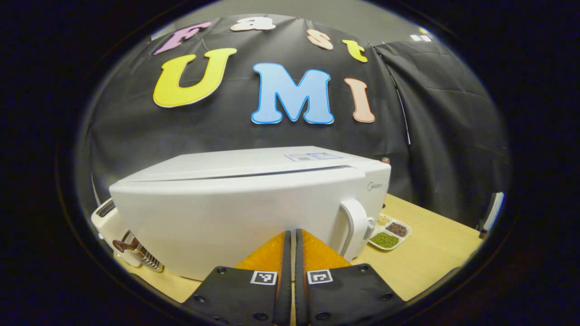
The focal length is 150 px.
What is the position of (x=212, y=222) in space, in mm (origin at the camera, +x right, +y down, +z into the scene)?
(-81, 66, 123)

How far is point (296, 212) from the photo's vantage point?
14.1 centimetres

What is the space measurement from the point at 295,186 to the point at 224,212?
0.076m

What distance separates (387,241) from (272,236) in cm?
36.3

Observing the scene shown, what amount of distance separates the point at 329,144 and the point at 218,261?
61.0cm

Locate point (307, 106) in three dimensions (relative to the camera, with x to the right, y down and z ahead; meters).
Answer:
(0.068, -0.283, 0.561)

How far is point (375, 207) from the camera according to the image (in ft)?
0.646

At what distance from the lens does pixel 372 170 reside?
173 mm

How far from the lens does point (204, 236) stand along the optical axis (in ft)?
0.410

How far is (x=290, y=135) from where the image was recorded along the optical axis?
0.555 metres

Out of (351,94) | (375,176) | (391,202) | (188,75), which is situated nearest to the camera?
(375,176)

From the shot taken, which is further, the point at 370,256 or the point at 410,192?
the point at 410,192

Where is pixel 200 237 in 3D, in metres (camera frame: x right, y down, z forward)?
(-0.105, 0.094, 0.124)

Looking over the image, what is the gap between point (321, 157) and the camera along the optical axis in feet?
0.753

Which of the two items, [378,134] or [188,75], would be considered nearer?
[188,75]

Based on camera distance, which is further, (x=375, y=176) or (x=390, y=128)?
(x=390, y=128)

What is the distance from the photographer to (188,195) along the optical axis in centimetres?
11.0

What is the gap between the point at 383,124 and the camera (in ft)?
2.389

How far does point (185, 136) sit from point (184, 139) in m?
0.013

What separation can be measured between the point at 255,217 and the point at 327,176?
3.49 inches

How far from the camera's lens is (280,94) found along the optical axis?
0.505m

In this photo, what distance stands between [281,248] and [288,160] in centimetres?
13.4

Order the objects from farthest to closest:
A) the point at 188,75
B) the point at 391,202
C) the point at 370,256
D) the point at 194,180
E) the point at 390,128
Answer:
the point at 390,128 > the point at 391,202 > the point at 188,75 > the point at 370,256 > the point at 194,180
